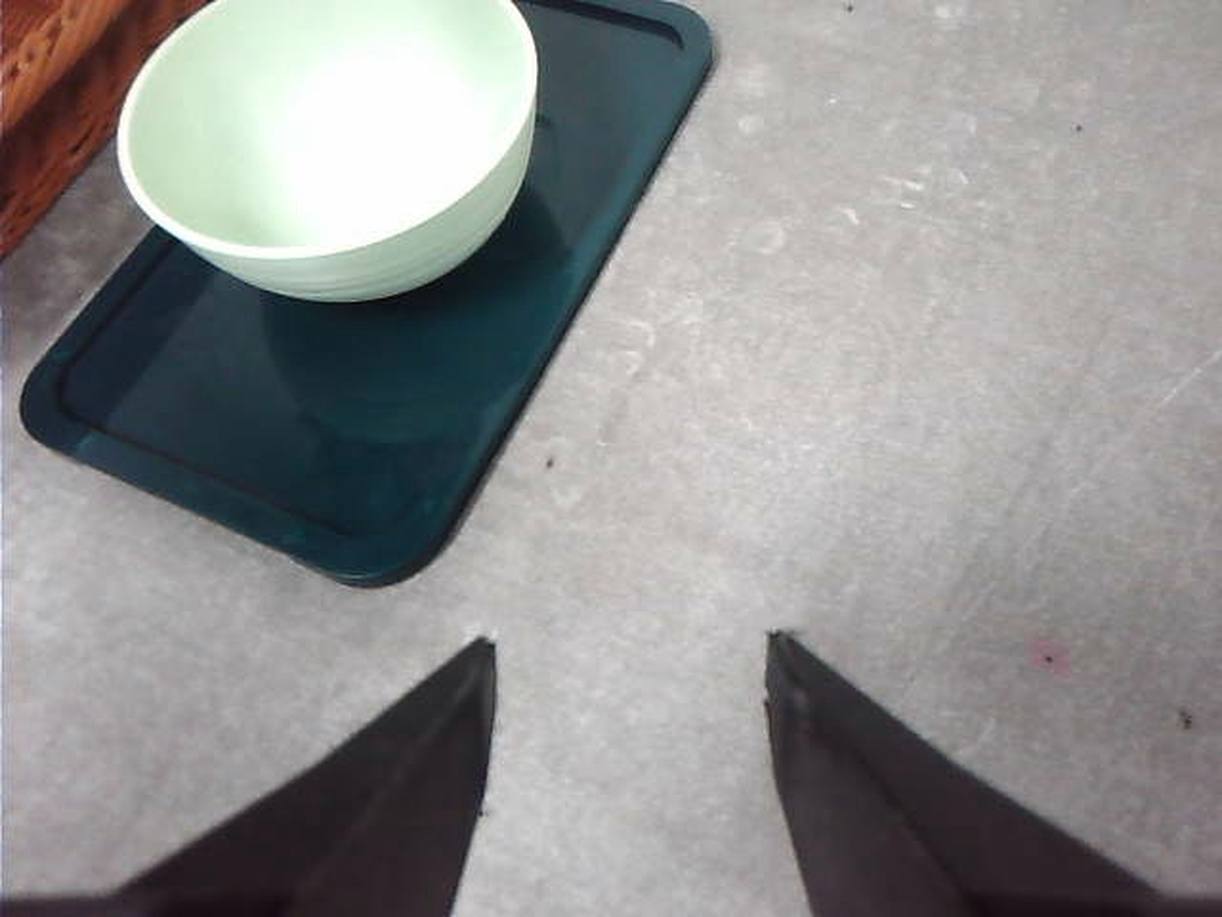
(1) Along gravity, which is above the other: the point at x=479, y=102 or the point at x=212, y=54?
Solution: point at x=212, y=54
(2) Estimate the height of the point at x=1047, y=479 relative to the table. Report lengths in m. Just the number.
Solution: 0.000
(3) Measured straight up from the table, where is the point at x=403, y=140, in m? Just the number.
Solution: 0.015
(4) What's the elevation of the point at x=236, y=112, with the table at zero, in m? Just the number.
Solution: 0.039
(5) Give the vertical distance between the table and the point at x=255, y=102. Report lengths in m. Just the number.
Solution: 0.037
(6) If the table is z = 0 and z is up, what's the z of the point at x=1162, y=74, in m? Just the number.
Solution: 0.000
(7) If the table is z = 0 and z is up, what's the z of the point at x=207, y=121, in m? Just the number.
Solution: 0.045
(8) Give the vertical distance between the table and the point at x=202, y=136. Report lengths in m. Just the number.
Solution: 0.043
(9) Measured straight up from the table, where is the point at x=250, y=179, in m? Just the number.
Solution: 0.025
